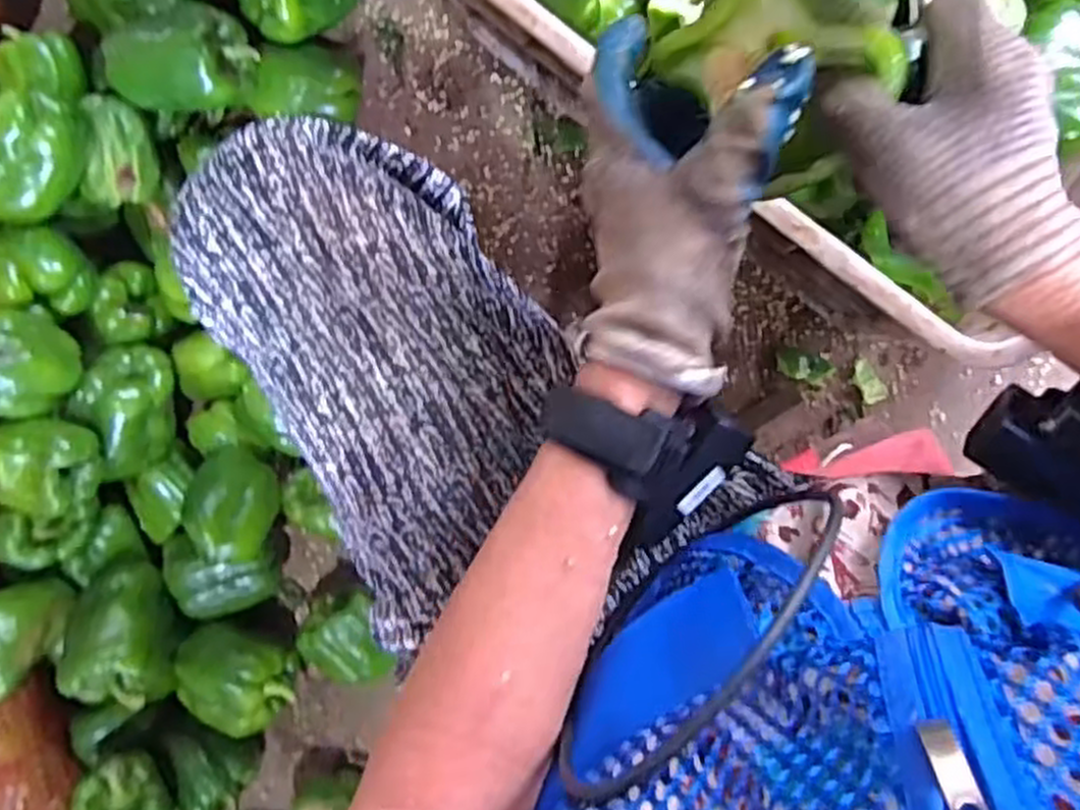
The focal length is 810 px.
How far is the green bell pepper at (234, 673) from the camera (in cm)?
76.7
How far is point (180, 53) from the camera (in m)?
0.681
